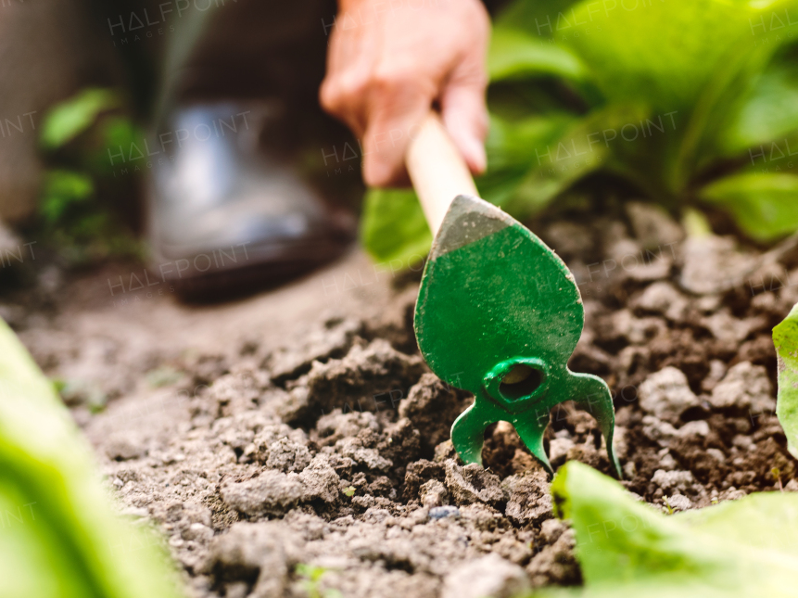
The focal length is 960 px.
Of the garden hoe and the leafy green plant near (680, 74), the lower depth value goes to the garden hoe.
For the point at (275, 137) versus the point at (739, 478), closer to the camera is the point at (739, 478).
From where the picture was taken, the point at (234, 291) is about 75.3 centimeters away.
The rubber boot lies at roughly 81.8 centimeters from the camera.
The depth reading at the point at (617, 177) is 72.5 centimeters.
